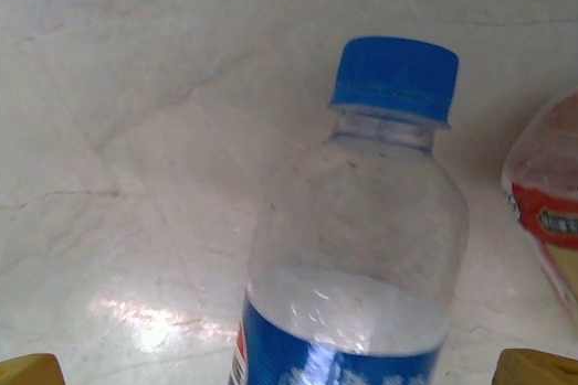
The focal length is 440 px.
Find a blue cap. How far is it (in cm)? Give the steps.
Pixel: (387, 73)
Edges: (339, 68), (455, 85)
Apparent size = sqrt((455 - 339)^2 + (85 - 68)^2) = 117 px
True size: about 2.8 cm
Distance from the camera = focal length * true size / apparent size = 440 * 2.8 / 117 = 10.5 cm
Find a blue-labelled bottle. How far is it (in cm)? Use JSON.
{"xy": [359, 236], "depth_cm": 10.6}
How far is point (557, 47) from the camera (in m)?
0.132
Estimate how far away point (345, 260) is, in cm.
10.6
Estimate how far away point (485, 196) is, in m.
0.144
